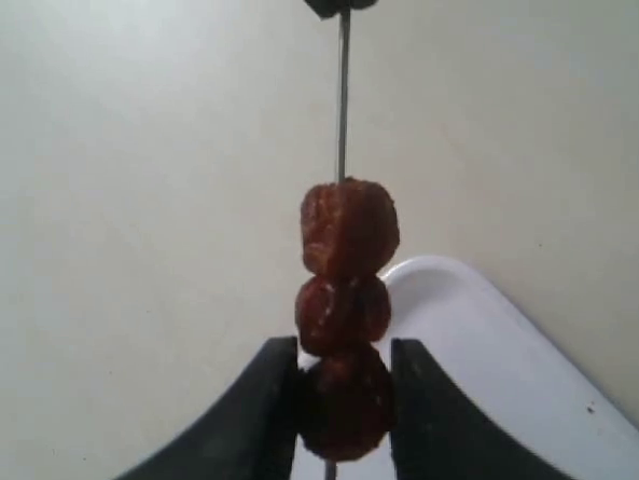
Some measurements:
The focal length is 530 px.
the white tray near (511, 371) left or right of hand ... right
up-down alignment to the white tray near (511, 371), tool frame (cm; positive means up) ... -6.3
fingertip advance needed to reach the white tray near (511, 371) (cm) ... 9.3
